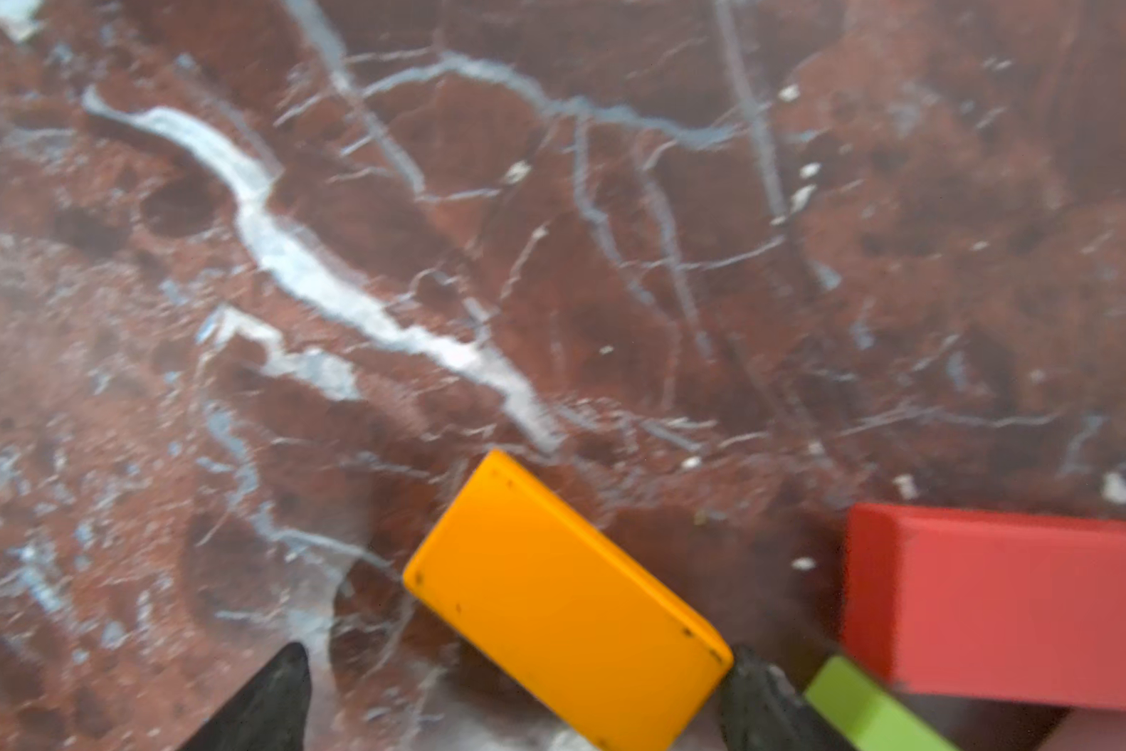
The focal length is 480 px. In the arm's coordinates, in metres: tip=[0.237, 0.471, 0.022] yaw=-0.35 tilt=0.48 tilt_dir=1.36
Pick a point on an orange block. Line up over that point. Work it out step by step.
Orange block: pixel (529, 581)
Spot straight below the gripper: (504, 667)
Error right in the image ≈ 0.005 m
Error up in the image ≈ 0.017 m
Image right, in the arm's axes = (cos(yaw), sin(yaw)) = (cos(-0.35), sin(-0.35)) = (0.939, -0.343)
Image up, in the arm's axes = (-sin(yaw), cos(yaw)) = (0.343, 0.939)
Move = error right × image right + error up × image up = 0.005 × (0.939, -0.343) + 0.017 × (0.343, 0.939) = (0.011, 0.014) m
Target = tip + move = (0.237, 0.471) + (0.011, 0.014) = (0.248, 0.485) m
Length of the move = √(0.011² + 0.014²) = 0.018 m
Lined up before moving (within 0.02 m)? 0.018 < 0.02, so yes
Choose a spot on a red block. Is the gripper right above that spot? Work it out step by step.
Red block: pixel (994, 606)
Spot straight below the gripper: (504, 667)
Error right in the image ≈ 0.088 m
Error up in the image ≈ 0.014 m
Image right, in the arm's axes = (cos(yaw), sin(yaw)) = (cos(-0.35), sin(-0.35)) = (0.939, -0.343)
Image up, in the arm's axes = (-sin(yaw), cos(yaw)) = (0.343, 0.939)
Move = error right × image right + error up × image up = 0.088 × (0.939, -0.343) + 0.014 × (0.343, 0.939) = (0.087, -0.017) m
Target = tip + move = (0.237, 0.471) + (0.087, -0.017) = (0.324, 0.454) m
Length of the move = √(0.087² + (-0.017)²) = 0.089 m
Lined up (within 0.02 m)? 0.089 ≥ 0.02, so no
